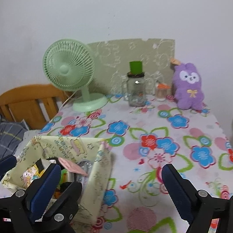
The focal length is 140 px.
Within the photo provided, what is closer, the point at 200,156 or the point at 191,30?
the point at 200,156

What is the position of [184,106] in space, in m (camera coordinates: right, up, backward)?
(0.280, 0.047, -0.505)

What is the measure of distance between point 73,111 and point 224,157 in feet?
2.02

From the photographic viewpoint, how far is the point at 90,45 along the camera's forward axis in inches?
23.45

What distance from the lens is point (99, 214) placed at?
216 mm

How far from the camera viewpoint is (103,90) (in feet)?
2.37

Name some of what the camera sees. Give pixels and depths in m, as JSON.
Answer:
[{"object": "bin", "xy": [99, 175], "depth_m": 0.217}, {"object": "pouch", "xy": [31, 174], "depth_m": 0.216}]

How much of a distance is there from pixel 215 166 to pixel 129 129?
0.29 meters

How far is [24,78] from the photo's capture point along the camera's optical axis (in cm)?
75.5

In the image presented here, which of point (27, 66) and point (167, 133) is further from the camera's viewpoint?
point (27, 66)

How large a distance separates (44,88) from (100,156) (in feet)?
2.25

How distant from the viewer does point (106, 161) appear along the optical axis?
268mm

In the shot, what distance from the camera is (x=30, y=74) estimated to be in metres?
0.73

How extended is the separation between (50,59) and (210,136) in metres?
0.62

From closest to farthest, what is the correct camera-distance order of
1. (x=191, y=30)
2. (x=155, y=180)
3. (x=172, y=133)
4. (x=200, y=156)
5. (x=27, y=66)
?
(x=155, y=180)
(x=200, y=156)
(x=172, y=133)
(x=191, y=30)
(x=27, y=66)

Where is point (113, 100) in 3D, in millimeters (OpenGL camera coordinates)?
(-15, 77, -650)

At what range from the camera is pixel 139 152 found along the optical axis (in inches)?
13.90

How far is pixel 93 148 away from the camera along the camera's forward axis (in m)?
0.28
